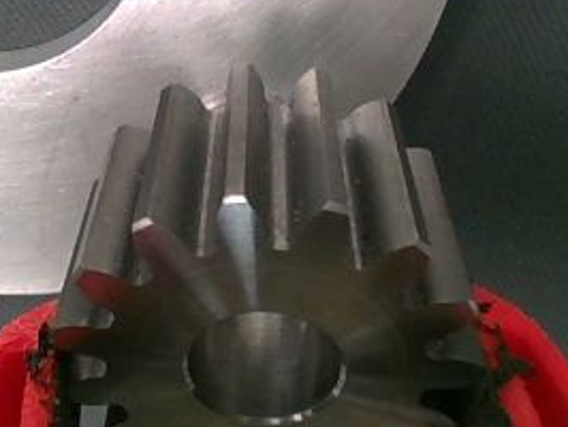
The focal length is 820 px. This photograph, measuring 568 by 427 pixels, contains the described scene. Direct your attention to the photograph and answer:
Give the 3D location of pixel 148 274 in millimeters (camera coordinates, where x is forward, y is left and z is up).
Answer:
(77, 13, -6)

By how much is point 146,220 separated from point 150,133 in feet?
0.050

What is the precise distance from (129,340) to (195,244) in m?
0.013

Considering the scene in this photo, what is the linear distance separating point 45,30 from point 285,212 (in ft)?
0.195

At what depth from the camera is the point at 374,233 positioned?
78mm

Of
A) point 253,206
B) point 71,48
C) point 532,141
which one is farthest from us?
point 532,141

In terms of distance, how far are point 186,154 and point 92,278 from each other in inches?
0.63

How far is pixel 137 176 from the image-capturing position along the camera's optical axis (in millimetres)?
87

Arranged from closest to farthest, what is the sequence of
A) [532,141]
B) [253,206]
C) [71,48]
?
1. [253,206]
2. [71,48]
3. [532,141]

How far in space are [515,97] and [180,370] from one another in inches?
3.01

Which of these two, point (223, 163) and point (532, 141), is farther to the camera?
point (532, 141)

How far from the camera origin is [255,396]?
8.9 centimetres

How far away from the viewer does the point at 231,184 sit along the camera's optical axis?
2.94 inches

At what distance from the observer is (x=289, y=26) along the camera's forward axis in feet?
0.379

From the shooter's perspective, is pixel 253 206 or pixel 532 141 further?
pixel 532 141

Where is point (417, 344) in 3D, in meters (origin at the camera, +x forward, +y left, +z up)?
(0.082, -0.012, -0.012)

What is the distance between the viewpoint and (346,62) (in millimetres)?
120

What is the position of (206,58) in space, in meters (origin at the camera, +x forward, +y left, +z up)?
(0.117, 0.011, 0.022)

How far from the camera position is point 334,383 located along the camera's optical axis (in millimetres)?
87

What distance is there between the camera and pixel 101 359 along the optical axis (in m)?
0.083

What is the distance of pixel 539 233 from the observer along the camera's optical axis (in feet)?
0.497
